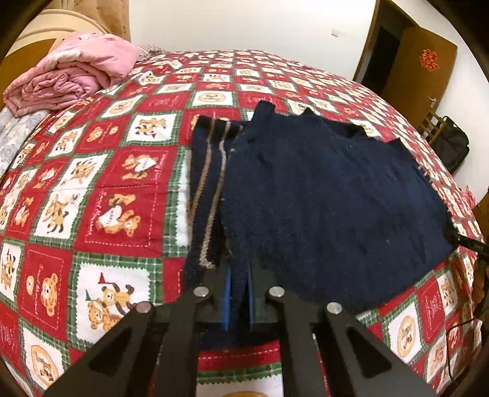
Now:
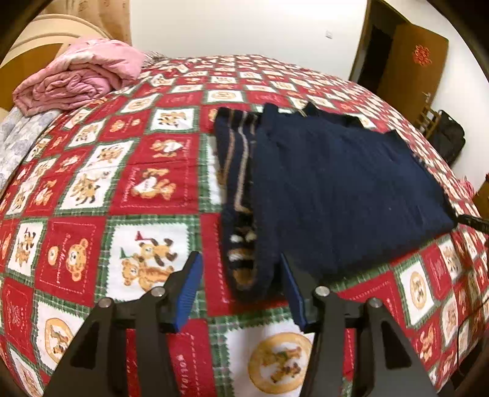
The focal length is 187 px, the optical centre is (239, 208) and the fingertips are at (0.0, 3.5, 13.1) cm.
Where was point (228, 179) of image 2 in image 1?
[197, 213]
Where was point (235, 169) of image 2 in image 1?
[207, 199]
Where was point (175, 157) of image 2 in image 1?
[144, 179]
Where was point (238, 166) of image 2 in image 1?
[211, 196]
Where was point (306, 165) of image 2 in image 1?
[291, 186]
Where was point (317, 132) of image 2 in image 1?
[310, 144]
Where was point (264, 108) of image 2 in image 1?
[254, 112]
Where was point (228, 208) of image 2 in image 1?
[194, 252]
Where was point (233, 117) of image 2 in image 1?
[214, 129]
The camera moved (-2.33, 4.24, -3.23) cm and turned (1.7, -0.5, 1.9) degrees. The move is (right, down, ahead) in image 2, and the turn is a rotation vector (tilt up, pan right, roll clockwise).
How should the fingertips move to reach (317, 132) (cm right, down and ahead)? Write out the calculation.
Same point in image 1: (310, 144)
Lens distortion: too large to triangulate
Depth by eye: about 24.7 cm
Right of the camera: about 11.7 cm
Down from the camera: about -11.4 cm
Offset = (right, down, depth) - fingertips = (11.7, -11.4, 24.7) - (0.0, 3.5, 13.1) = (11.7, -14.9, 11.6) cm
Would closing now pinch that exact spot? no
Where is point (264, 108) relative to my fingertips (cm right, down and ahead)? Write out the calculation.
Same point in image 1: (254, 112)
Lens distortion: too large to triangulate
Depth by eye: about 26.3 cm
Right of the camera: about 3.9 cm
Down from the camera: about -15.8 cm
Offset = (right, down, depth) - fingertips = (3.9, -15.8, 26.3) - (0.0, 3.5, 13.1) = (3.9, -19.3, 13.2) cm
Would closing now pinch that exact spot? no
